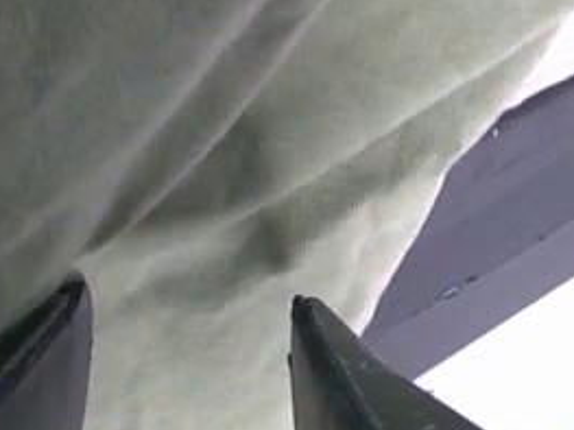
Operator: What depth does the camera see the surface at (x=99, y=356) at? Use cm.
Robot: Approx. 16.0 cm.
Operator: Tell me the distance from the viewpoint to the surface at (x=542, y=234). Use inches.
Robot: Approx. 10.4 in.
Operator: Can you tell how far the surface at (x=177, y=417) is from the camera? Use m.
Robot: Approx. 0.178 m.
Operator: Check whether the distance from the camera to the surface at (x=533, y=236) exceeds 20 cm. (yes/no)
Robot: Yes.
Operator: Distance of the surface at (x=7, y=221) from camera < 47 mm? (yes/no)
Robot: No.
